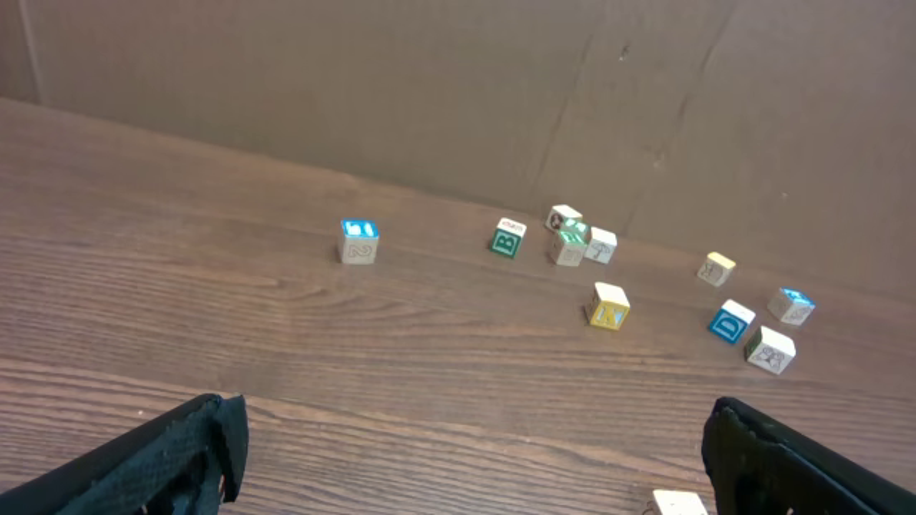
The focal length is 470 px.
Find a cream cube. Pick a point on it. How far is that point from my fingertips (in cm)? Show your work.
Where the fingertips would meet: at (455, 423), depth ~ 9.5 cm
Cream cube: at (767, 349), depth ~ 44.6 cm
Ahead = object depth - fingertip depth = 44.6 - 9.5 = 35.1 cm
Right of the fingertips ~ 29.8 cm
Down from the fingertips ~ 5.4 cm
Straight-line distance = sqrt(ahead**2 + right**2 + down**2) = sqrt(35.1**2 + 29.8**2 + 5.4**2) = 46.4 cm
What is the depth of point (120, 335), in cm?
29.7
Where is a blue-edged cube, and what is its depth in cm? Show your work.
Pixel: (733, 319)
Edges: (722, 337), (741, 306)
Apparent span = sqrt((741 - 722)**2 + (337 - 306)**2) = 36 px
Physical span ~ 3.7 cm
Depth = focal length * physical span / apparent span = 470 * 3.7 / 36 = 48.3 cm
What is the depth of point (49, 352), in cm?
27.3
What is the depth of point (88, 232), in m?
0.376
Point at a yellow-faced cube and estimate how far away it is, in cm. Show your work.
Pixel: (608, 308)
Edges: (603, 327), (615, 286)
Apparent span = sqrt((615 - 603)**2 + (327 - 286)**2) = 43 px
Physical span ~ 4.2 cm
Depth = focal length * physical span / apparent span = 470 * 4.2 / 43 = 45.9 cm
